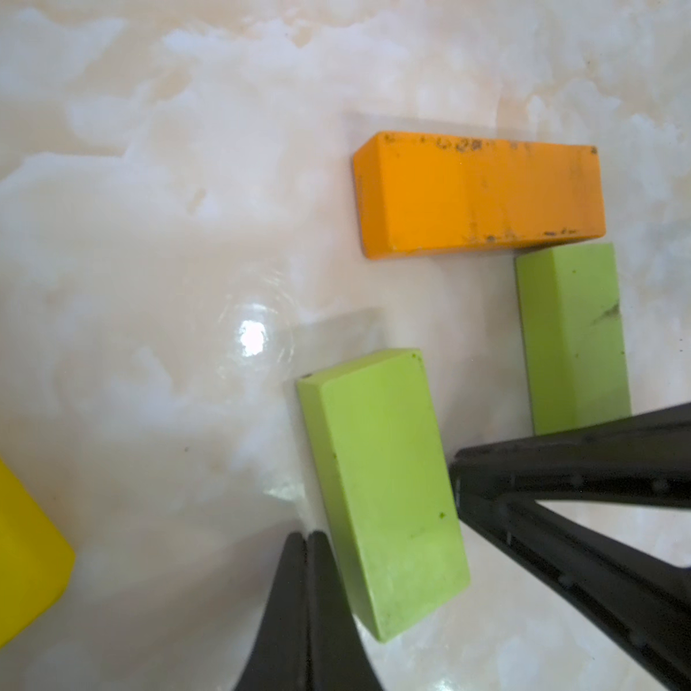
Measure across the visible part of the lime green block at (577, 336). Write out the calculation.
Real span ~ 3.2 cm
Opposite edges: (524, 342), (622, 332)
Span in pixels = sqrt((622 - 524)**2 + (342 - 332)**2) = 99 px
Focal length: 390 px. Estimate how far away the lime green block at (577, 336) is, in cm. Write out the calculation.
Distance from the camera = focal length * real span / span in pixels = 390 * 3.2 / 99 = 12.6 cm
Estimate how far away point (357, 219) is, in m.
0.107
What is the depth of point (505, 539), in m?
0.099
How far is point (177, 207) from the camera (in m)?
0.089
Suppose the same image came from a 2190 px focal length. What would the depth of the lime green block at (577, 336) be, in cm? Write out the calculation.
Distance from the camera = focal length * real span / span in pixels = 2190 * 3.2 / 99 = 70.8 cm
